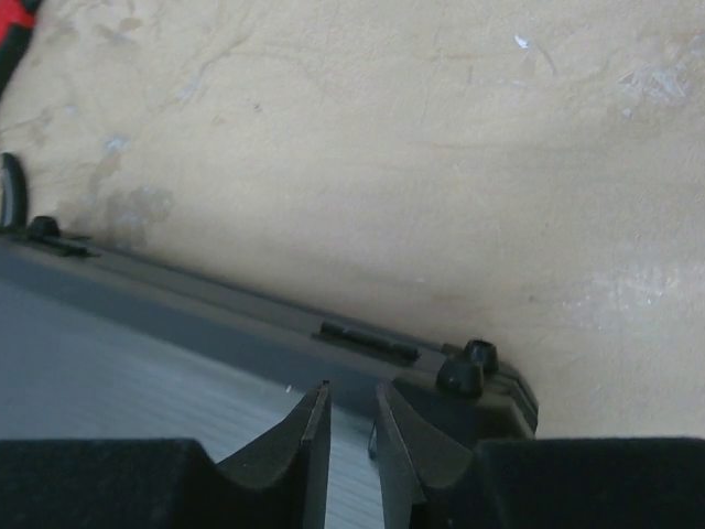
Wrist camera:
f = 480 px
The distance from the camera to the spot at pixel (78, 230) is 33.5 cm.
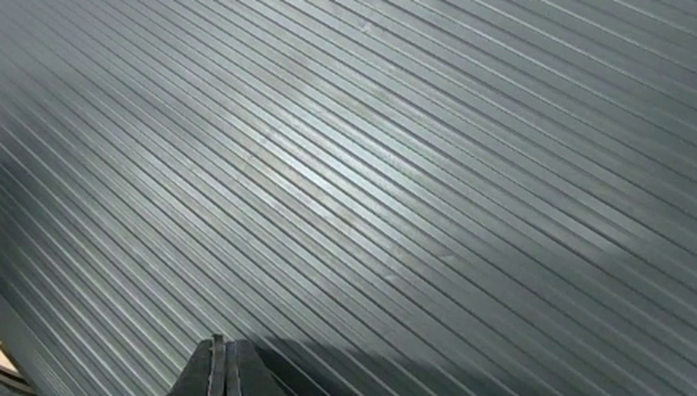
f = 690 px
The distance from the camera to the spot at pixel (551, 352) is 12.8 cm.
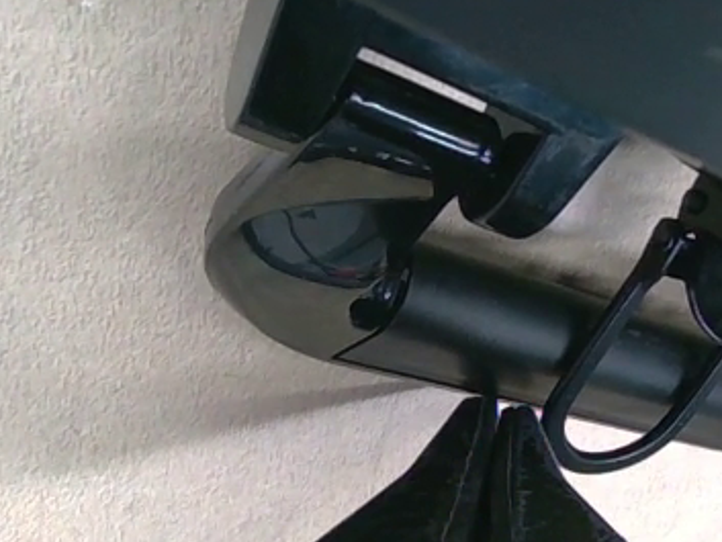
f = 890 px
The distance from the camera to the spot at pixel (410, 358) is 12.8 cm.
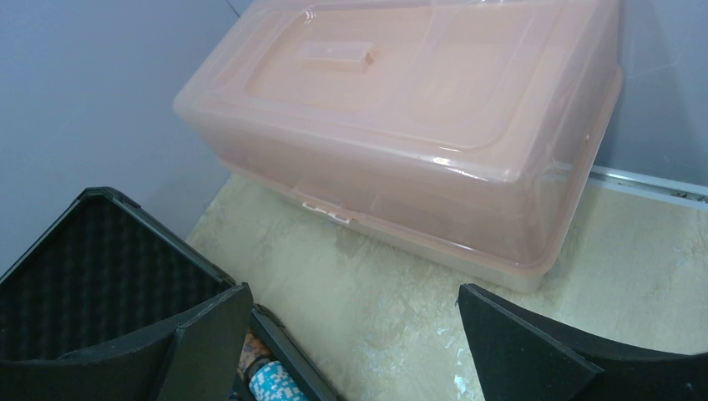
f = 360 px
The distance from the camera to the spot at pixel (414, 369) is 37.1 cm.
